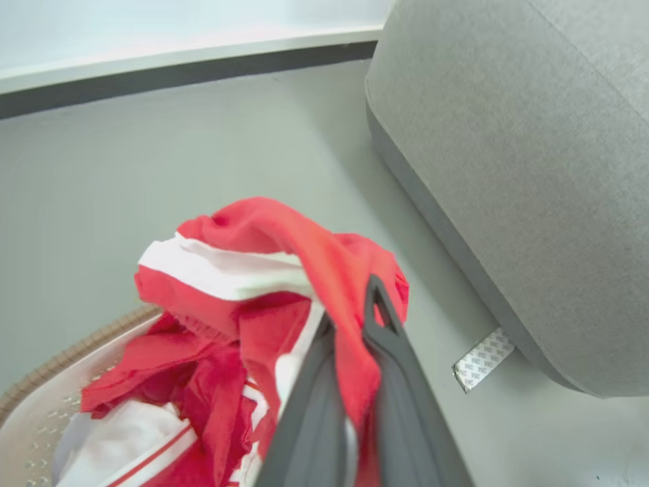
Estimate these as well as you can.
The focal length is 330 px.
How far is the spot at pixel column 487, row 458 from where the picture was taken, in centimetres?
~41.7 cm
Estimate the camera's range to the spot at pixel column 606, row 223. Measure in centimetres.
~28.0 cm
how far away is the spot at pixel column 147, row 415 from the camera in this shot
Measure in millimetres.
~250 mm
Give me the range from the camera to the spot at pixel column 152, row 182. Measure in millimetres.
~497 mm
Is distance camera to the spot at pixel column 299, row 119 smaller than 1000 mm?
yes
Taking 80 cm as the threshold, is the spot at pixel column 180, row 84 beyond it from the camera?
no
